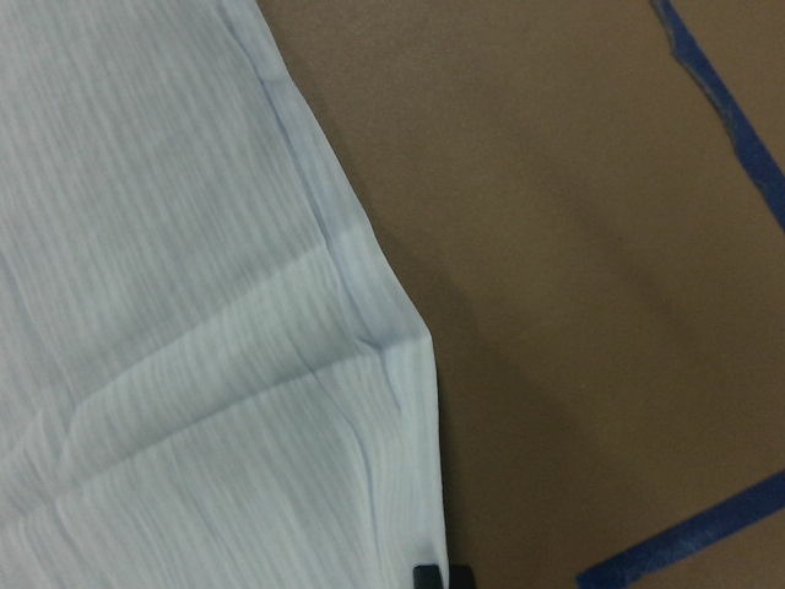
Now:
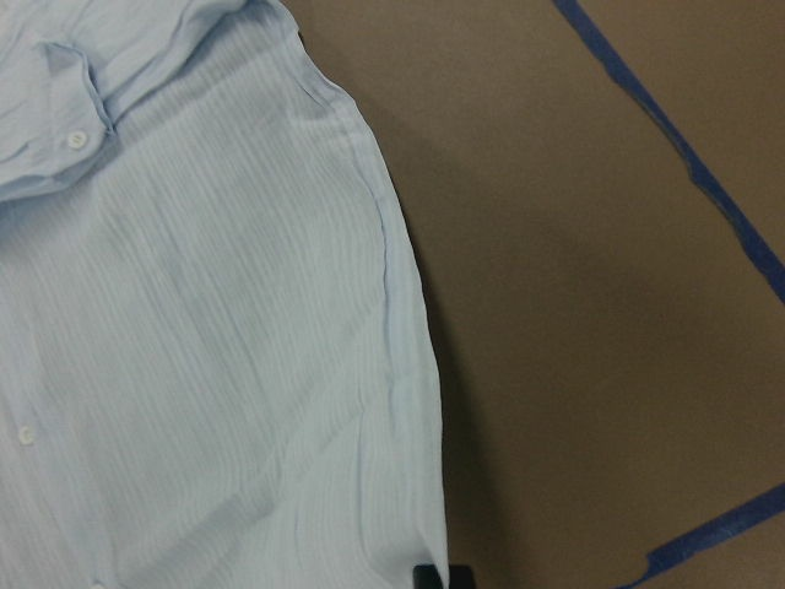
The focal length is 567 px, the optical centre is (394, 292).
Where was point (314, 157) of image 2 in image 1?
out of view
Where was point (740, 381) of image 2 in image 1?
[720, 334]
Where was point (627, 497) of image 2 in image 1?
[556, 493]
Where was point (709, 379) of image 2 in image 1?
[679, 330]
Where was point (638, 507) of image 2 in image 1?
[570, 508]
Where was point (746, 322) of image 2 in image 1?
[733, 253]
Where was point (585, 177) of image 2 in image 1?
[531, 39]
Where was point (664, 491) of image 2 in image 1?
[607, 486]
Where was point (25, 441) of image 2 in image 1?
out of view
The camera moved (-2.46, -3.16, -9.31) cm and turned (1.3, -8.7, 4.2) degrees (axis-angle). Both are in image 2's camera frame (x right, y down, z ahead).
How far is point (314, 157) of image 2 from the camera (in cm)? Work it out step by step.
In image 1: out of view, so can't triangulate
Estimated depth ≈ 32.7 cm
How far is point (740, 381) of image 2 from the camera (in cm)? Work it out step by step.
In image 1: (720, 334)
Lens distortion: small
Without the rotation = (720, 334) rotated by (-1.3, 8.7, -4.2) degrees = (850, 322)
Disparity in x = 850 - 740 = 110 px
Pixels from centre = 850 - 394 = 456 px
Depth = (focal length · move right - pixels from centre · move ahead) / disparity = (567 · (-2.46) - 456 · (-9.31)) / 110 = (-1394.82 - (-4245.36)) / 110 = 2850.54 / 110 = 25.9 cm
